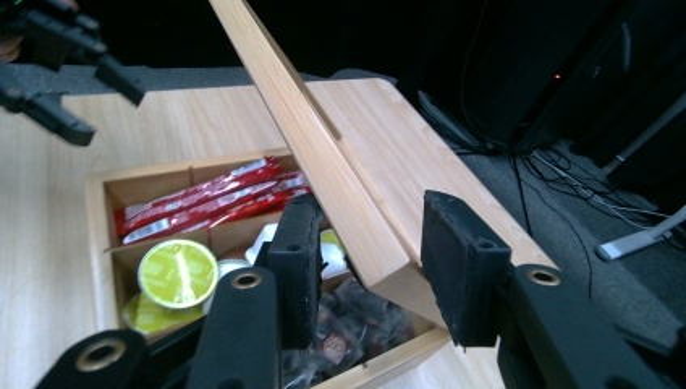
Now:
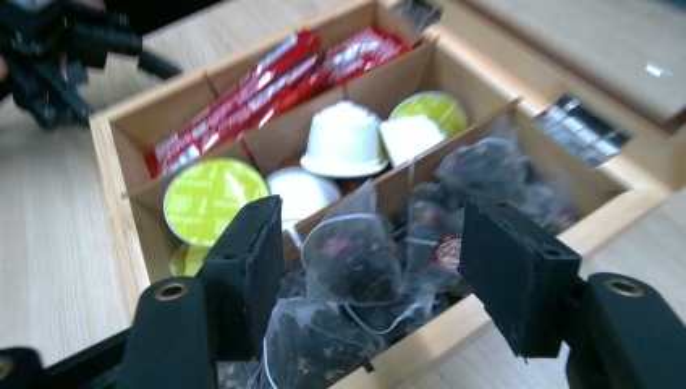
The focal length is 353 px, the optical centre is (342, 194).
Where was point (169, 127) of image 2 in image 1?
[145, 195]
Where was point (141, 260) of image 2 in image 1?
[112, 306]
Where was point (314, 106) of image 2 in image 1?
[269, 218]
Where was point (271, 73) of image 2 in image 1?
[240, 182]
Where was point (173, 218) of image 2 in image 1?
[145, 278]
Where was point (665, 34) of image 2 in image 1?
[494, 222]
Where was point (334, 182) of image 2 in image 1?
hidden
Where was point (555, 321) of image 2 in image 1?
on the gripper
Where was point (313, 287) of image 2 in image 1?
hidden
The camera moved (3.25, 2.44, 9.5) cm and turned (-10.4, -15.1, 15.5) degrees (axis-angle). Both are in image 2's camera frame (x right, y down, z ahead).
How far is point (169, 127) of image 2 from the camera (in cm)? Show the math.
In image 1: (145, 195)
Lens distortion: small
Without the rotation = (145, 195) rotated by (10.4, 15.1, -15.5) degrees = (251, 170)
Disparity in x = 251 − 169 = 82 px
Pixels from centre = 251 − 342 = -91 px
Depth = (focal length × move right − pixels from centre × move ahead) ÷ disparity = (353 × 3.25 − (-91) × 9.5) ÷ 82 = (1147.25 − (-864.5)) ÷ 82 = 2011.75 ÷ 82 = 24.5 cm
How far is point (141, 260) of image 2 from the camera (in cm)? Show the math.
In image 1: (112, 306)
Lens distortion: small
Without the rotation = (112, 306) rotated by (10.4, 15.1, -15.5) degrees = (257, 268)
Disparity in x = 257 − 141 = 116 px
Pixels from centre = 257 − 342 = -85 px
Depth = (focal length × move right − pixels from centre × move ahead) ÷ disparity = (353 × 3.25 − (-85) × 9.5) ÷ 116 = (1147.25 − (-807.5)) ÷ 116 = 1954.75 ÷ 116 = 16.9 cm
